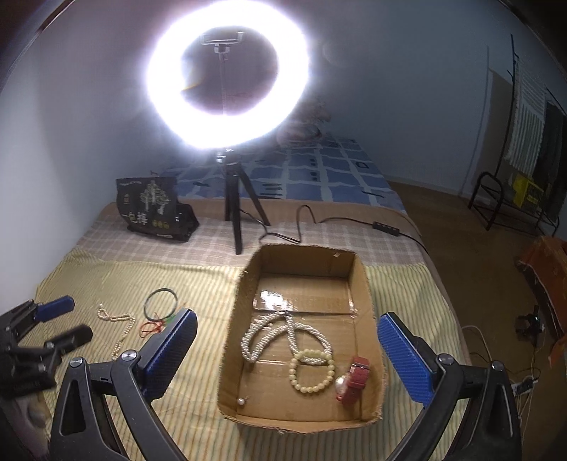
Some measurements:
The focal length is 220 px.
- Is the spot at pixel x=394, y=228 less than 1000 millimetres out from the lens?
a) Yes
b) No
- a
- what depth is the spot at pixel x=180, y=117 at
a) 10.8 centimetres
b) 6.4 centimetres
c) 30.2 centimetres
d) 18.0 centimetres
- c
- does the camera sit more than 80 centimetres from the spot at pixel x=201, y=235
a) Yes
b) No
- b
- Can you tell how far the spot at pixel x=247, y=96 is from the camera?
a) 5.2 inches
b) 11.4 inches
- b
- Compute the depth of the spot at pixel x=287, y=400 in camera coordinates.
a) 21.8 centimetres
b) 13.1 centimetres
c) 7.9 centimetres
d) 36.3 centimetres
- a
